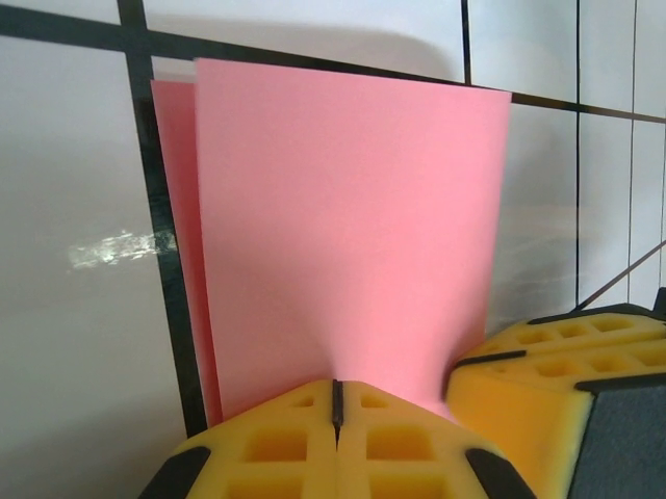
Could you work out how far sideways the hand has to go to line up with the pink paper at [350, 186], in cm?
right by 0.3
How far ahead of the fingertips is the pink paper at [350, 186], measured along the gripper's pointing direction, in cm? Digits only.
2.3
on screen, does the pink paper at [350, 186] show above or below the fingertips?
above
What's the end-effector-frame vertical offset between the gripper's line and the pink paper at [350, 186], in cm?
up by 4.3
